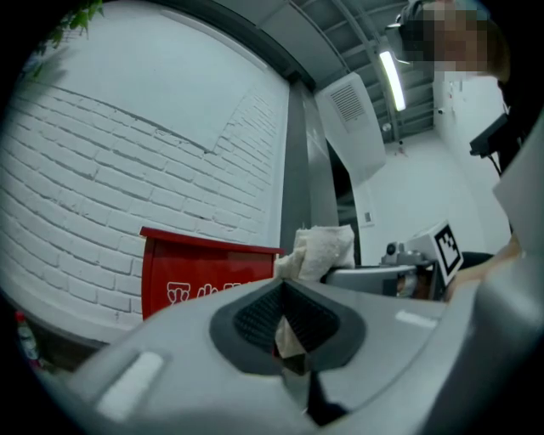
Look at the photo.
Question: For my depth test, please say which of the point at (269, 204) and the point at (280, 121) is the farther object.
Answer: point at (280, 121)

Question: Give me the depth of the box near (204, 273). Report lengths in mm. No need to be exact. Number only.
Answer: 229

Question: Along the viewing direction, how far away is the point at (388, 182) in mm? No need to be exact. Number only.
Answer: 2188

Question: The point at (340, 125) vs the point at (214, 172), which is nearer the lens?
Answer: point at (214, 172)

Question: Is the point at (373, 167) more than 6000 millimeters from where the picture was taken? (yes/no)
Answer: No

